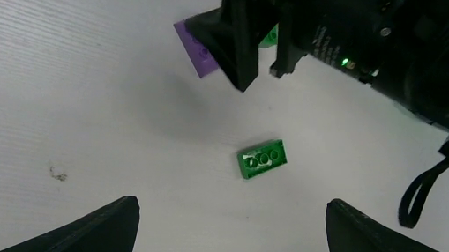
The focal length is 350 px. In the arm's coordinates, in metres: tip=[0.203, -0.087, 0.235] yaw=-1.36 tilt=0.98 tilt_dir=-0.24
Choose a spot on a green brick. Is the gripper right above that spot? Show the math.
Green brick: at (258, 159)
Where the gripper would land: (112, 175)
Gap right in the picture ≈ 0.166 m
Gap up in the picture ≈ 0.014 m
Picture right, in the arm's axes = (cos(yaw), sin(yaw)) = (cos(-1.36), sin(-1.36)) = (0.209, -0.978)
Picture up, in the arm's axes = (-sin(yaw), cos(yaw)) = (0.978, 0.209)
Move = gap right × picture right + gap up × picture up = 0.166 × (0.209, -0.978) + 0.014 × (0.978, 0.209) = (0.048, -0.159) m
New position = tip + move = (0.203, -0.087) + (0.048, -0.159) = (0.251, -0.246) m
Distance to move = √(0.048² + (-0.159)²) = 0.166 m
Lined up (within 0.02 m)? 0.166 ≥ 0.02, so no
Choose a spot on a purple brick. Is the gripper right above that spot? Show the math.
Purple brick: at (205, 63)
Where the gripper would land: (112, 175)
Gap right in the picture ≈ 0.092 m
Gap up in the picture ≈ 0.117 m
Picture right, in the arm's axes = (cos(yaw), sin(yaw)) = (cos(-1.36), sin(-1.36)) = (0.209, -0.978)
Picture up, in the arm's axes = (-sin(yaw), cos(yaw)) = (0.978, 0.209)
Move = gap right × picture right + gap up × picture up = 0.092 × (0.209, -0.978) + 0.117 × (0.978, 0.209) = (0.134, -0.066) m
New position = tip + move = (0.203, -0.087) + (0.134, -0.066) = (0.337, -0.153) m
Distance to move = √(0.134² + (-0.066)²) = 0.149 m
Lined up (within 0.02 m)? 0.149 ≥ 0.02, so no
